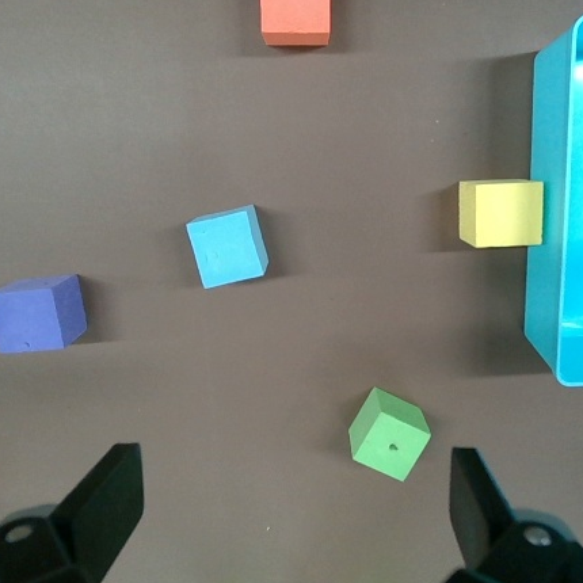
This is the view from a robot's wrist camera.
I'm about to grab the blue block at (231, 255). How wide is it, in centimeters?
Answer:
A grasp on the blue block at (231, 255) requires a jaw opening of about 6.2 centimeters.
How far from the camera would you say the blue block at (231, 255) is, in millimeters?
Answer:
From the lens, the blue block at (231, 255) is about 484 millimeters away.
